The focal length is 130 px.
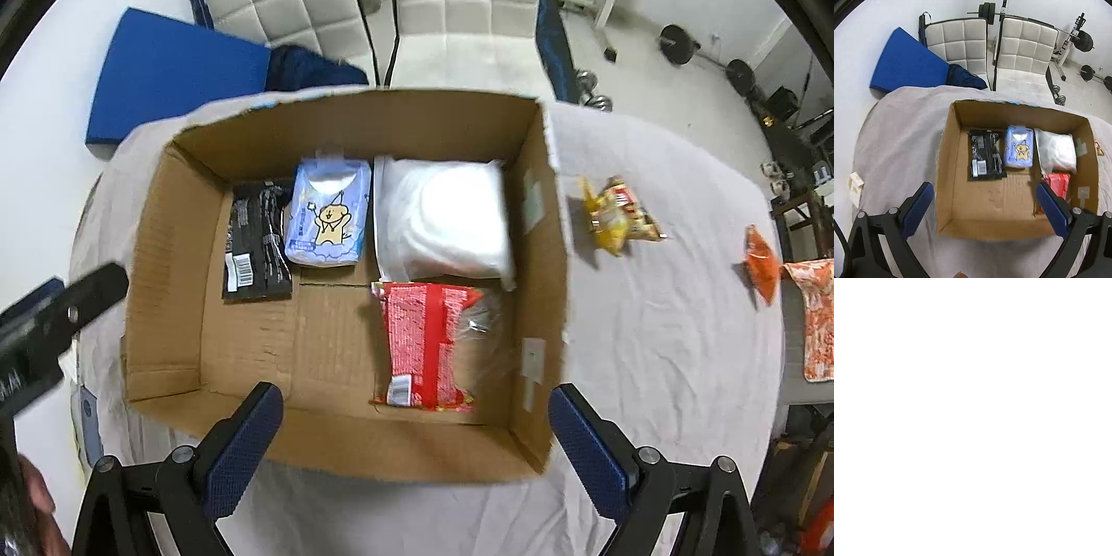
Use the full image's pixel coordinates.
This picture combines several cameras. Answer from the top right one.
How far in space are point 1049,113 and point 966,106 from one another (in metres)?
0.183

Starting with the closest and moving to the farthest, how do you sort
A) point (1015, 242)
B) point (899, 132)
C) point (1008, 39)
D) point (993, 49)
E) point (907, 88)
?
point (1015, 242)
point (899, 132)
point (907, 88)
point (1008, 39)
point (993, 49)

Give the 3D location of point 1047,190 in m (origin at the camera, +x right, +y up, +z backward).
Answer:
(0.059, -0.041, -0.086)

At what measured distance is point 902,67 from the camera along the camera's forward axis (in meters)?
0.439

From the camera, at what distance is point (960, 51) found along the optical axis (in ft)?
2.304

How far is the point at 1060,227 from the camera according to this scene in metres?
0.055

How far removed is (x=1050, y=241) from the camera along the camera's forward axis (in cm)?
22.2

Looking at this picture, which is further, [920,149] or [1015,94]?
[1015,94]

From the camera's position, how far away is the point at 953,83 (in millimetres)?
729

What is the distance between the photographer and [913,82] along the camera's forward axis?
1.695ft

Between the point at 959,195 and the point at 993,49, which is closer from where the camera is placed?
the point at 959,195

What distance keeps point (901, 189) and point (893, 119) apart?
0.687 ft

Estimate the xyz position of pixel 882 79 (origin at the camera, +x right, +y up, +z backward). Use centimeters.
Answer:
(-34.7, 22.8, -37.2)

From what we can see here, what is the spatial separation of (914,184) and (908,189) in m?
0.021

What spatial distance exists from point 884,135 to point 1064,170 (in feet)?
1.684

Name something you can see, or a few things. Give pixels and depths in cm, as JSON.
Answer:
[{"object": "cartoon bear", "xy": [1018, 150], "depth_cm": 29.9}, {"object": "open cardboard box", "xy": [949, 162], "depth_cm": 26.5}, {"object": "red packet", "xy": [1058, 185], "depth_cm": 23.8}, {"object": "white bag", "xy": [1056, 150], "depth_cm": 25.8}, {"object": "blue mat", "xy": [906, 66], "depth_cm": 45.9}, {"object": "black snack packet", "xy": [986, 157], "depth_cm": 30.0}]

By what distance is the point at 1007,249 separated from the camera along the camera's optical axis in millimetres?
229

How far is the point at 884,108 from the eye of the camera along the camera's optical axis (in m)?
0.365
